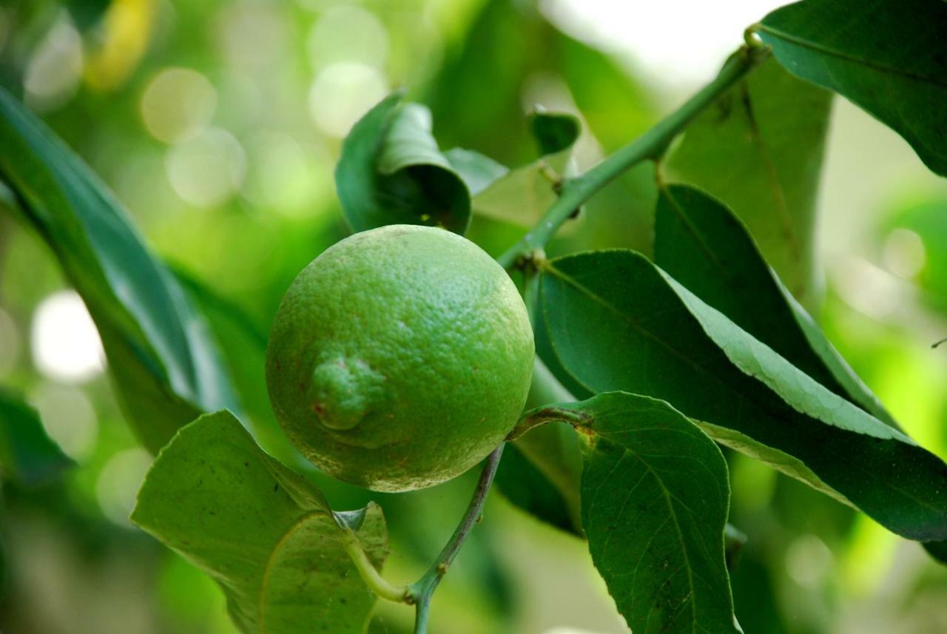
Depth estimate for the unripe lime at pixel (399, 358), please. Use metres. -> 0.246
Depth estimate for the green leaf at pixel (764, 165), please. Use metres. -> 0.343
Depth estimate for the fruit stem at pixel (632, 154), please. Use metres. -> 0.316
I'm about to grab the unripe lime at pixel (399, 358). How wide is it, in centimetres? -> 4.5
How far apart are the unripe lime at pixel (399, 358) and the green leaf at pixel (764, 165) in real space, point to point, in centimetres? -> 13.2
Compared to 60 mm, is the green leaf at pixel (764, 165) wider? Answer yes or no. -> No.
